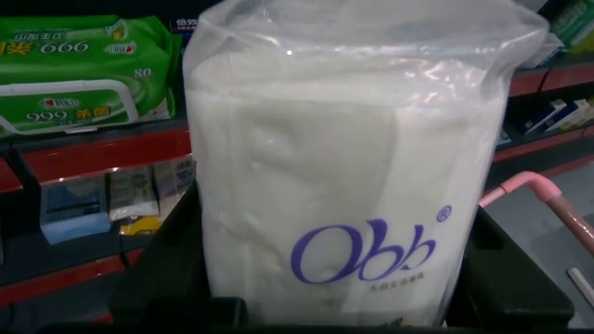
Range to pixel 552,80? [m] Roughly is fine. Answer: 0.59 m
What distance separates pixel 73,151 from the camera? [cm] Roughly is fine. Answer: 33 cm
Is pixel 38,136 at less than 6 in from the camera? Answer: Nope
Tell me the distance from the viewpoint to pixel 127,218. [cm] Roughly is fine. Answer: 68 cm
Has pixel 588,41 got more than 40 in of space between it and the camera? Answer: Nope
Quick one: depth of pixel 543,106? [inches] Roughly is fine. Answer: 37 in
